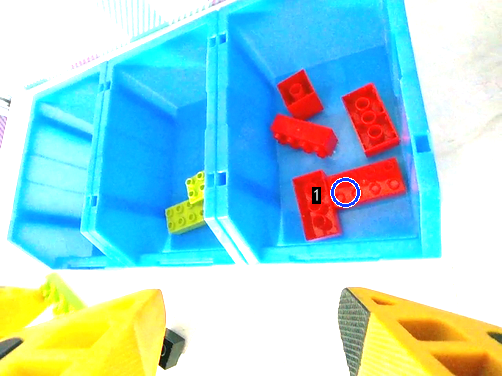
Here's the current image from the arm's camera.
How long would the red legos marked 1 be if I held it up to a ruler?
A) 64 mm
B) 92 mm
A) 64 mm
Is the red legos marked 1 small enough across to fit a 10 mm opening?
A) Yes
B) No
B) No
